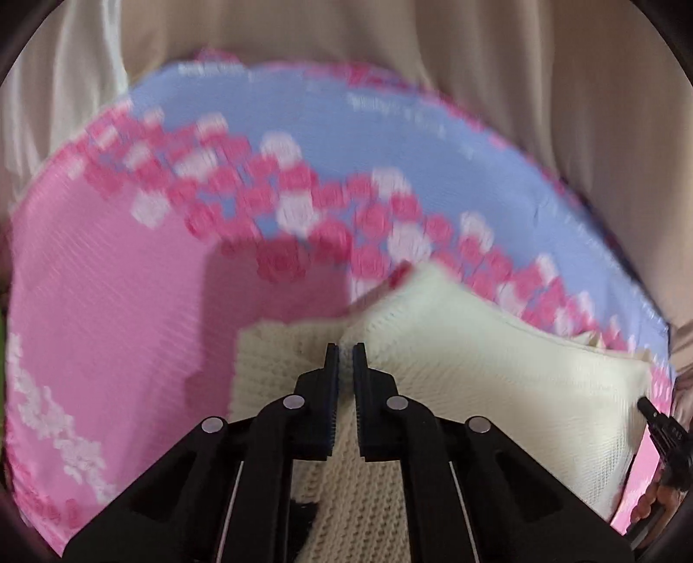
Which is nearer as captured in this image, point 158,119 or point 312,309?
point 312,309

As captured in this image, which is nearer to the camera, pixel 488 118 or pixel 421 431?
pixel 421 431

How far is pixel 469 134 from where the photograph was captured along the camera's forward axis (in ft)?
0.905

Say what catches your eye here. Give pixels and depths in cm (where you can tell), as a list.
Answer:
- cream knit garment [497, 381]: 15.8 cm
- pink-and-blue sheet [108, 303]

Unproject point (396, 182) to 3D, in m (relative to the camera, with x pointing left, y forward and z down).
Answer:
(-0.043, 0.209, -0.084)

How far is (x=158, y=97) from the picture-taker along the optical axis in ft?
0.676

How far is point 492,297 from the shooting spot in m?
0.189

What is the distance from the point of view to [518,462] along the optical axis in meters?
0.048

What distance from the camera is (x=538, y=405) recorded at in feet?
0.522

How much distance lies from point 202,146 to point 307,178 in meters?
0.105

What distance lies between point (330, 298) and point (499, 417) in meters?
0.147

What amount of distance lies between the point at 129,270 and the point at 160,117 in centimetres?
18.8

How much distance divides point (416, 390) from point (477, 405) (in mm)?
50

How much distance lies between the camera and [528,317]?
0.626 ft

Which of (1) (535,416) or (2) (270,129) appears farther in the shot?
(2) (270,129)

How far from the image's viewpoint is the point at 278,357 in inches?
4.78

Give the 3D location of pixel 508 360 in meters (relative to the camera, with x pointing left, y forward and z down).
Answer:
(-0.121, 0.165, 0.058)

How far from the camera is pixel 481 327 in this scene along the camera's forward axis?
167 millimetres
